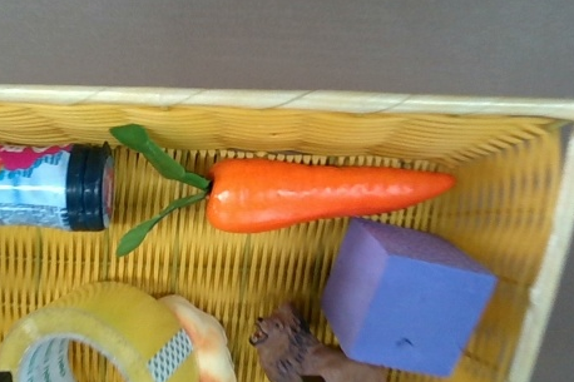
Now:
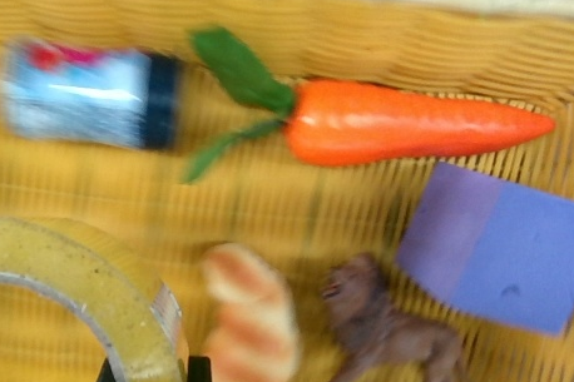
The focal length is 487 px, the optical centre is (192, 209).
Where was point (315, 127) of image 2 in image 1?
[229, 203]
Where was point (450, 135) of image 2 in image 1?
[354, 202]
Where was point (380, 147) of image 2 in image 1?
[290, 216]
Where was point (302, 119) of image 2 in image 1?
[218, 197]
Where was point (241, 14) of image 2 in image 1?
[151, 118]
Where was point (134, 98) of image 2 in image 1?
[65, 194]
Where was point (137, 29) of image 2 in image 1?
[66, 128]
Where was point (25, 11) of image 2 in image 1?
out of view
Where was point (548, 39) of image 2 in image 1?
[424, 126]
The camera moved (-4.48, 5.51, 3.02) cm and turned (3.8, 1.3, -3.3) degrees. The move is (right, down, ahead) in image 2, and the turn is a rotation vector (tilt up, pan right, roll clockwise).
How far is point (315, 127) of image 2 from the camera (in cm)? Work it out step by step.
Same point in image 1: (229, 203)
Lens distortion: small
Without the rotation = (229, 203) rotated by (-3.8, -1.3, 3.3) degrees = (217, 237)
Parallax in y = 237 − 127 = 110 px
Pixels from centre = 237 − 209 = 28 px
Depth = (focal length × move down − pixels from centre × move ahead) / parallax = (487 × 5.51 − 28 × 3.02) / 110 = (2683.37 − 84.56) / 110 = 2598.81 / 110 = 23.6 cm
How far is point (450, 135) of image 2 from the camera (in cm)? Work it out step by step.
Same point in image 1: (354, 202)
Lens distortion: small
Without the rotation = (354, 202) rotated by (-3.8, -1.3, 3.3) degrees = (341, 243)
Parallax in x = 341 − 450 = -109 px
Pixels from centre = 341 − 192 = 149 px
Depth = (focal length × move right − pixels from centre × move ahead) / parallax = (487 × (-4.48) − 149 × 3.02) / (-109) = (-2181.76 − 449.98) / (-109) = -2631.74 / (-109) = 24.1 cm
